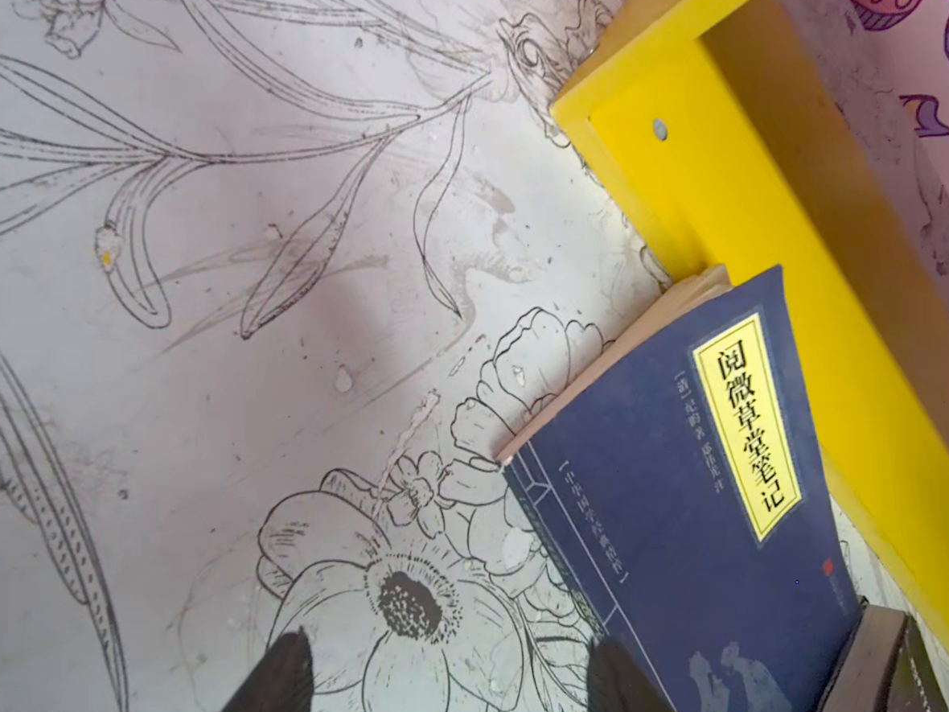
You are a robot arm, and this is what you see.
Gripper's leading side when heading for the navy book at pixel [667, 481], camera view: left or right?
right
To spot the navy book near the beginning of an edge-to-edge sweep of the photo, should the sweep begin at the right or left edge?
right
